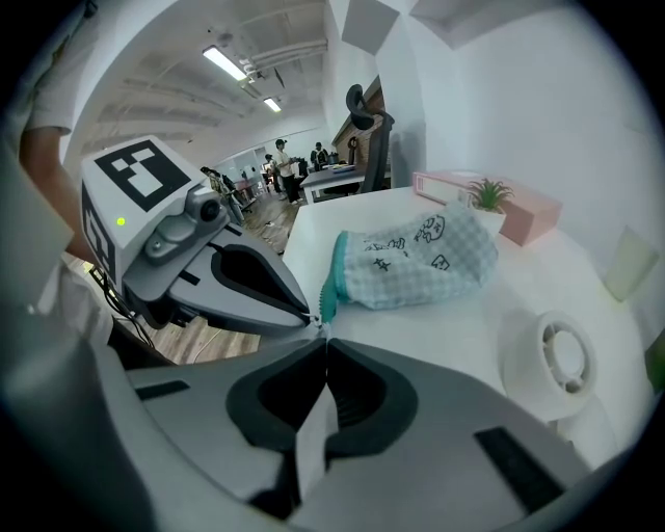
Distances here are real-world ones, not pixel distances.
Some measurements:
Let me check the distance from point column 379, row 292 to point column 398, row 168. Roughly 90.7cm.
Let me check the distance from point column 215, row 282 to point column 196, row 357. Roughly 144.5cm.
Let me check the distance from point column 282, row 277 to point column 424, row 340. Roughly 13.1cm.
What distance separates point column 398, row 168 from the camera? Roughly 76.9cm.
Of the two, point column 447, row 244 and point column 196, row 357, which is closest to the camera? Point column 447, row 244.
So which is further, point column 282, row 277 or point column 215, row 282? Point column 282, row 277.
